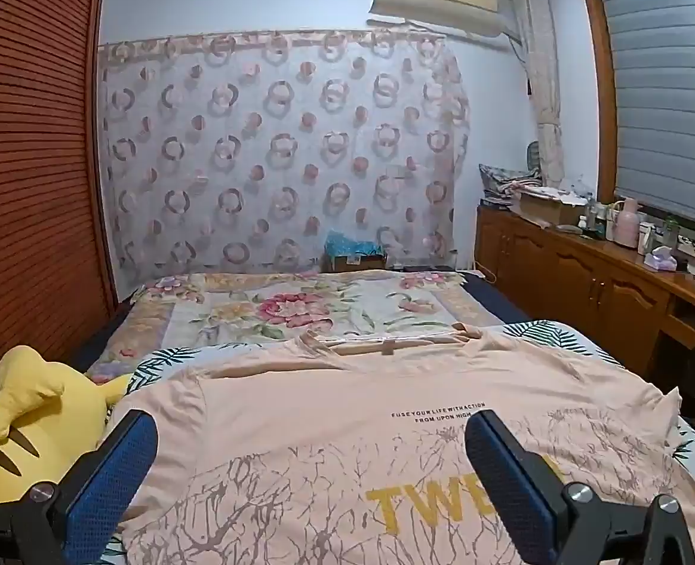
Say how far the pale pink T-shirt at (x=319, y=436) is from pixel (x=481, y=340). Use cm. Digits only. 27.8
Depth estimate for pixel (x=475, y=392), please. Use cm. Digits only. 38.4
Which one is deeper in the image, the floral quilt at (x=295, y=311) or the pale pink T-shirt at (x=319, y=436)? floral quilt
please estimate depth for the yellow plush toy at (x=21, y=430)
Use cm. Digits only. 35.0
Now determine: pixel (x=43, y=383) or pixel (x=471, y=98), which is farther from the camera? pixel (x=471, y=98)
